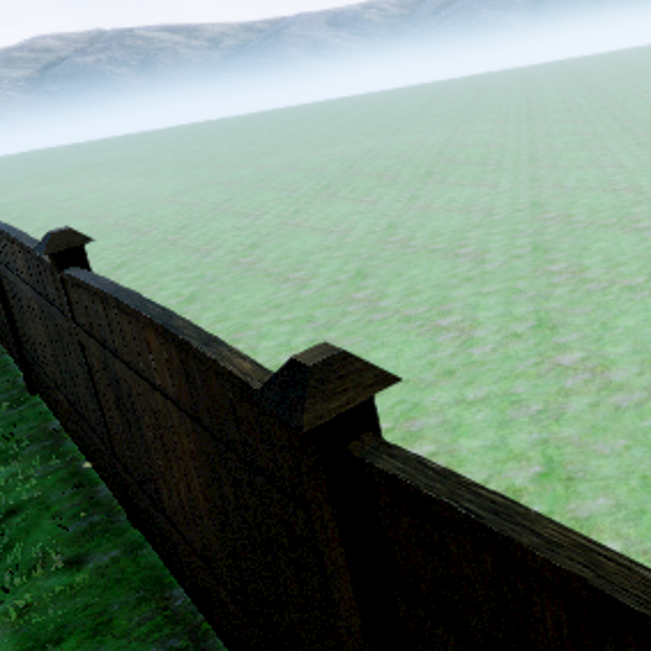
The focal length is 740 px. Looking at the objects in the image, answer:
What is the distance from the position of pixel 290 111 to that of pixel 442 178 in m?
33.8

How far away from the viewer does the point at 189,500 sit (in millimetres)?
4281

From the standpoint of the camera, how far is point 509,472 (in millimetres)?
5402

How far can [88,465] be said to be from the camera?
727cm

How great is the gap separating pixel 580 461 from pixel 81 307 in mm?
3526

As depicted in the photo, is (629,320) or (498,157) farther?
(498,157)

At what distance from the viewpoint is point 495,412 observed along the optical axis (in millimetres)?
6183

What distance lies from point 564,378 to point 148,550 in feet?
11.3

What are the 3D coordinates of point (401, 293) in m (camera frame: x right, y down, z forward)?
(0.97, -0.43, 9.42)

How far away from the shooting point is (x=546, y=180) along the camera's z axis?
13.9 m

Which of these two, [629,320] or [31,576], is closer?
[31,576]

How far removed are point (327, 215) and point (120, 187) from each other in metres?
13.7

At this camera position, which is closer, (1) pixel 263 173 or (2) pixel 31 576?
(2) pixel 31 576

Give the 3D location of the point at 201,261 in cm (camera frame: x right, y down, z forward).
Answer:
(-209, -120, 1342)

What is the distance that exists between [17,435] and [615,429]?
229 inches

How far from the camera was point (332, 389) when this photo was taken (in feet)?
7.15

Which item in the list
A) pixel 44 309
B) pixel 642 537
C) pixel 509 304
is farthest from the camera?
pixel 509 304

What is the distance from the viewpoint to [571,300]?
25.9 feet

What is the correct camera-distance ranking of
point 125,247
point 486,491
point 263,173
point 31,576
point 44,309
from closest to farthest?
point 486,491 < point 31,576 < point 44,309 < point 125,247 < point 263,173

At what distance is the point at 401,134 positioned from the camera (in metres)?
25.7

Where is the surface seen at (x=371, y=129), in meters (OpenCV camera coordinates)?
(1.81, -7.96, 29.25)

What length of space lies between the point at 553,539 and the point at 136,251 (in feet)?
47.3

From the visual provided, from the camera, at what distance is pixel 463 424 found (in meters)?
6.16
